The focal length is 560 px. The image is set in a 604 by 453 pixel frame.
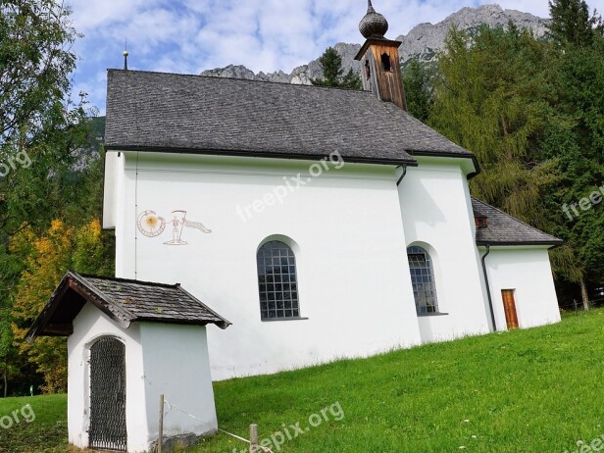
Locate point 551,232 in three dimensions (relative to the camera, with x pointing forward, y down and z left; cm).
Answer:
(2692, 30, -1217)

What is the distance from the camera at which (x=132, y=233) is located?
1264cm

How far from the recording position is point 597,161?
1081 inches

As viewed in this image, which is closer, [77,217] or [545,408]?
[545,408]

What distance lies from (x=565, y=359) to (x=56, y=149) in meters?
8.85

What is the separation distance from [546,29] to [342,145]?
2962 cm

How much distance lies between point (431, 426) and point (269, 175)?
28.9 ft

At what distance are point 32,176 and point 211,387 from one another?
417cm

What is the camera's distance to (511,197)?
1053 inches

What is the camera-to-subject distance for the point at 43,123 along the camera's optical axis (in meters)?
9.43

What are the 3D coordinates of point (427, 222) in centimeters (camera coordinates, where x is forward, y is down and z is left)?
(1614, -13, -364)

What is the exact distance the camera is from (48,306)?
8.31 meters

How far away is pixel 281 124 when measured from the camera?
16002 mm

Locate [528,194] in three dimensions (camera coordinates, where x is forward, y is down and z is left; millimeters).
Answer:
(26693, -1547, -10933)

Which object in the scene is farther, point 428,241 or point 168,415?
point 428,241

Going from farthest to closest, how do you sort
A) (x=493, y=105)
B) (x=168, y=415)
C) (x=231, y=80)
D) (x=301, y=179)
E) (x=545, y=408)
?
(x=493, y=105)
(x=231, y=80)
(x=301, y=179)
(x=168, y=415)
(x=545, y=408)

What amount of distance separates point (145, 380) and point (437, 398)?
3.98 meters

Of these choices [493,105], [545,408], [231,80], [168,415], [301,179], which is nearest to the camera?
[545,408]

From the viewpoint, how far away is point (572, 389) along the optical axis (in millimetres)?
6858

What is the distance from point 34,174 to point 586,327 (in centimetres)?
1099

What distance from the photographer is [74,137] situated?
983 centimetres

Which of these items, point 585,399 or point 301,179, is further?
point 301,179

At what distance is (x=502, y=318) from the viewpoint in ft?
55.1
